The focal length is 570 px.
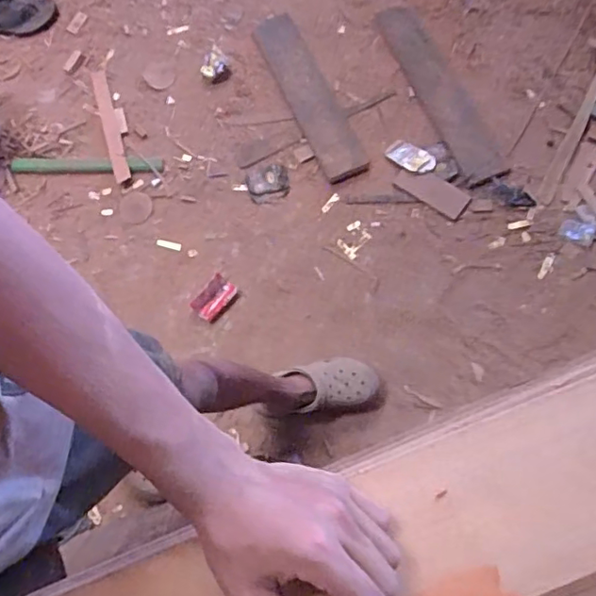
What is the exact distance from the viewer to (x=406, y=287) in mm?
1399

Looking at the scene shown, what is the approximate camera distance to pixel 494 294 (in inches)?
54.24

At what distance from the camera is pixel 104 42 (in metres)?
1.63

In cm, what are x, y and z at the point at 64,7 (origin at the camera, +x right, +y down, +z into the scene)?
(-70.2, -87.5, 169.1)

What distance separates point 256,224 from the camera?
1.45m

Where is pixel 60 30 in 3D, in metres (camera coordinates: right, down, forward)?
(-0.699, -0.788, 1.656)

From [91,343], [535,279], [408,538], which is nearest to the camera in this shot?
[91,343]

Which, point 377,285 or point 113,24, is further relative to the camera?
point 113,24

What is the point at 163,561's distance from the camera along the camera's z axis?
1.115 feet

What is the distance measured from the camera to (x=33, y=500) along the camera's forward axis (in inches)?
19.35

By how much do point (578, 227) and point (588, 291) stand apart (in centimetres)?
17.0

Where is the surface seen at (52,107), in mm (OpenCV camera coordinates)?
(-693, -538, 1580)

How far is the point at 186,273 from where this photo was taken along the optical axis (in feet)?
4.63

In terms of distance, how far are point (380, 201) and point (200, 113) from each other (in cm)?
54.4

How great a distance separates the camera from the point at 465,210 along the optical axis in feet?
4.73

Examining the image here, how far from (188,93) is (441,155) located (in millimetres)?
699

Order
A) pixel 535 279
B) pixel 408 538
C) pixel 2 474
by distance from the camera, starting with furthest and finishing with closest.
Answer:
pixel 535 279, pixel 2 474, pixel 408 538

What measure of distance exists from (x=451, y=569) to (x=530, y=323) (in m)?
1.09

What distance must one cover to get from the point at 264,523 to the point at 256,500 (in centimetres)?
1.5

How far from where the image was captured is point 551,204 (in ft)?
4.75

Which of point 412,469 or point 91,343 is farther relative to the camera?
point 412,469

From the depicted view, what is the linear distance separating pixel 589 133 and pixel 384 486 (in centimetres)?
145.9

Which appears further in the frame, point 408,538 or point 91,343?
point 408,538
